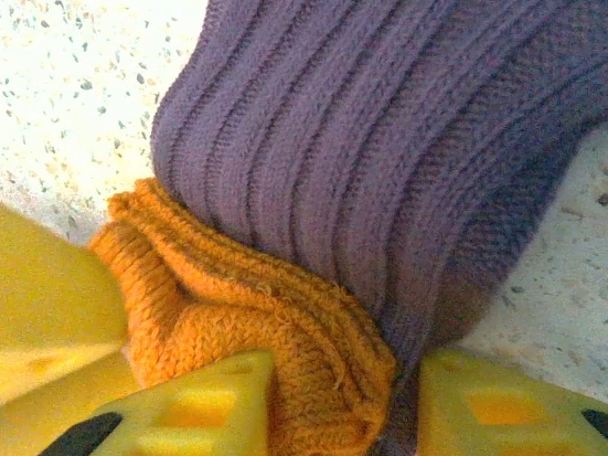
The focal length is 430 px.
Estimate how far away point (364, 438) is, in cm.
7.8
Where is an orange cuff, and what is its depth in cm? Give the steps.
Position in the image: (206, 298)
Opposite edges: (97, 254), (384, 421)
Span in pixels = √((384 − 97)² + (421 − 254)²) = 332 px
Real span ≈ 6.6 cm
Depth = focal length × real span / span in pixels = 430 × 6.6 / 332 = 8.5 cm
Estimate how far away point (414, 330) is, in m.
0.08
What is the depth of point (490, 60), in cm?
6.8
